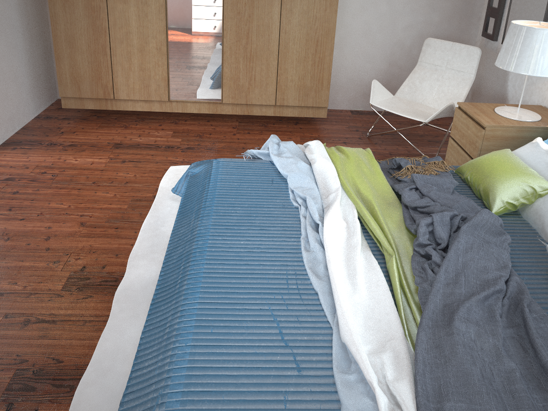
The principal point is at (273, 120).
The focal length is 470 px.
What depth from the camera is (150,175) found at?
3.10 meters

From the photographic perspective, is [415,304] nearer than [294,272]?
Yes

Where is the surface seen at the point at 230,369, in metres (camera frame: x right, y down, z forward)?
(-0.13, 0.74, 1.39)

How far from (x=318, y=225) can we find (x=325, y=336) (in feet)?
1.98

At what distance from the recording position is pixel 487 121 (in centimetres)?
291

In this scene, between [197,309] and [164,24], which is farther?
[164,24]

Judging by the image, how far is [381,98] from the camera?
12.6 ft

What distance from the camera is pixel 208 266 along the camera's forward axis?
71.7 inches

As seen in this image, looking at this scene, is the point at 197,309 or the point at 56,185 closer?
the point at 197,309

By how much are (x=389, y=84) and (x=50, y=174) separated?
301 centimetres

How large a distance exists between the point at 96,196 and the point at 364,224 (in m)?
1.66

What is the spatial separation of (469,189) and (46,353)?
6.94 ft

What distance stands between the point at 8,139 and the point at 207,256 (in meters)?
2.42

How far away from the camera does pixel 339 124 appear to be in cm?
417

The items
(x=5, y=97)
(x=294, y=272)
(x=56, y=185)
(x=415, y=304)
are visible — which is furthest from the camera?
(x=5, y=97)

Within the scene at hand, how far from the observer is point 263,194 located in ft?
7.73

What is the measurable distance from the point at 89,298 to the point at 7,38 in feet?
7.58

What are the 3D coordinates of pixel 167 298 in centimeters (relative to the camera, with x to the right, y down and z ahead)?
(-39, 66, 173)

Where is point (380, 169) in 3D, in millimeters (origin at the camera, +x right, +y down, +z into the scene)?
(570, 264, 2506)

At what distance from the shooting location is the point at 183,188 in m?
2.73

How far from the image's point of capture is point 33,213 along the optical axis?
2626mm

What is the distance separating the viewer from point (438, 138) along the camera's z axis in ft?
13.0

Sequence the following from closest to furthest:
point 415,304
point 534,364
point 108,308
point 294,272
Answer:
1. point 534,364
2. point 415,304
3. point 294,272
4. point 108,308
